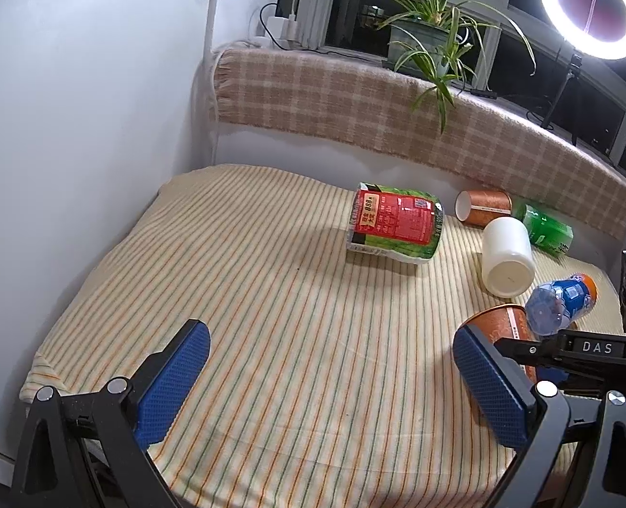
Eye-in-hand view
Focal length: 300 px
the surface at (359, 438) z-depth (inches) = 7.2
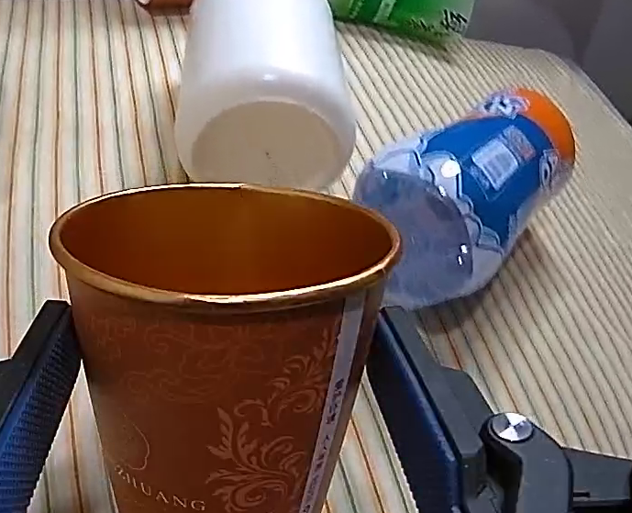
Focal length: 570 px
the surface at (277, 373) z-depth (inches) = 3.5
